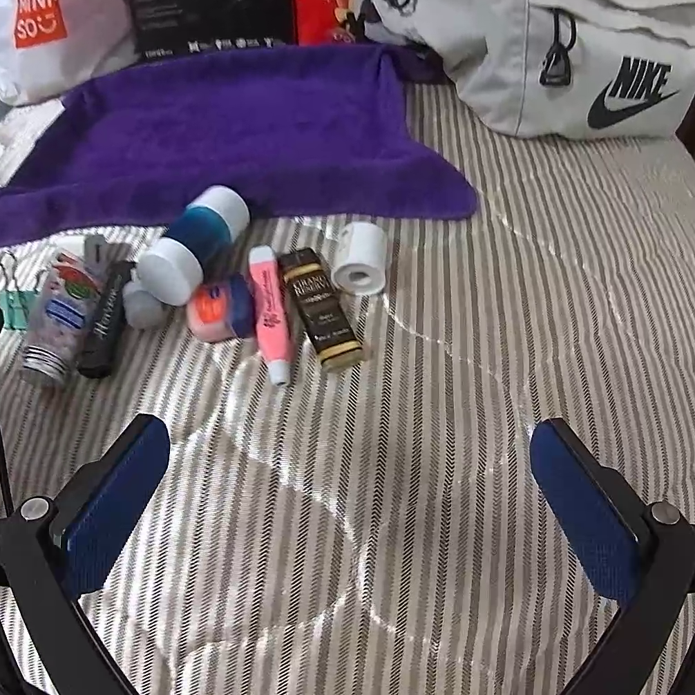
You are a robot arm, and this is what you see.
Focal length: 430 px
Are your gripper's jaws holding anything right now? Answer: No, they're empty.
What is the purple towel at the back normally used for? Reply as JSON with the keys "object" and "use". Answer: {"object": "purple towel", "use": "drying or wiping things"}
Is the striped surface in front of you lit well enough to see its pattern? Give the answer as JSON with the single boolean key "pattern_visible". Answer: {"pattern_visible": true}
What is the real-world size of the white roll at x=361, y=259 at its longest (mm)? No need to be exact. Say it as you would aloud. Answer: Forty-three millimetres.
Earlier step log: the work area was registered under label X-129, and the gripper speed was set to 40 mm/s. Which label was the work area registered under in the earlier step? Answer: The work area was registered under label X-129.
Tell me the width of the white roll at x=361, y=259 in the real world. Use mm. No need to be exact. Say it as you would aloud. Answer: Twenty-eight millimetres.
